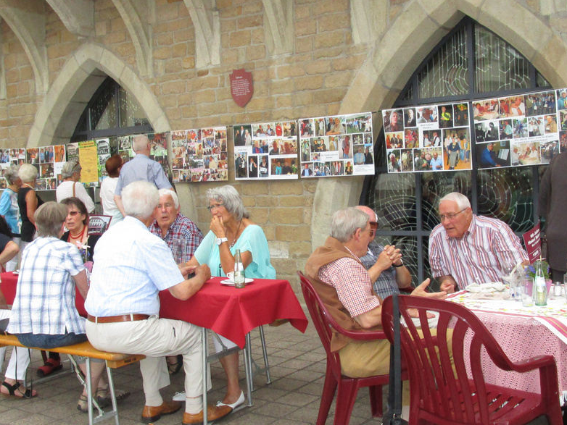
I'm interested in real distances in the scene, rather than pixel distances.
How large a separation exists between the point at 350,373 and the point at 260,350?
2548mm

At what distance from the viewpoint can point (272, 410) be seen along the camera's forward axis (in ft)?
14.8

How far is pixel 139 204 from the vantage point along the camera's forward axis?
164 inches

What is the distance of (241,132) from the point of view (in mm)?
7714

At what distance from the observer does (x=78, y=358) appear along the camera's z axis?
16.5 ft

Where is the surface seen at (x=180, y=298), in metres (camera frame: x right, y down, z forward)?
(-0.59, 0.49, 4.07)

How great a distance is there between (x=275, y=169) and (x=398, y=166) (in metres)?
1.39

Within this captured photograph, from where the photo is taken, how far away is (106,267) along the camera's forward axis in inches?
159

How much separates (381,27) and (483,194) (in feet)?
6.08

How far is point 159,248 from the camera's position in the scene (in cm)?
407

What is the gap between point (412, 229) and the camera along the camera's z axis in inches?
286

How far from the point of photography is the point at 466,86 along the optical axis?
6803 mm

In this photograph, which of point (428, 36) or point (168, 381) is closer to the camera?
point (168, 381)

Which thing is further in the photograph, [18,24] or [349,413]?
[18,24]

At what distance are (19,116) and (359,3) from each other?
5.76 metres

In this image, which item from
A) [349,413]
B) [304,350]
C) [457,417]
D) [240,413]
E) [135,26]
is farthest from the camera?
[135,26]

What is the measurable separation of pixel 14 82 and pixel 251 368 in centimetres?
722

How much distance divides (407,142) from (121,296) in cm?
357

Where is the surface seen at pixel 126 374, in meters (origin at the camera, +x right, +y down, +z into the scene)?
(-1.21, 1.25, 5.49)

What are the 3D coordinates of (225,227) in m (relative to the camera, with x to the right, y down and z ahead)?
(-0.41, 0.11, 5.05)

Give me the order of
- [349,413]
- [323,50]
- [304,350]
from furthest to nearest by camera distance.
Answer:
[323,50] > [304,350] > [349,413]

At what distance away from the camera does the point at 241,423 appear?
4.28 meters

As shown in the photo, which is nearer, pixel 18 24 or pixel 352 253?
pixel 352 253
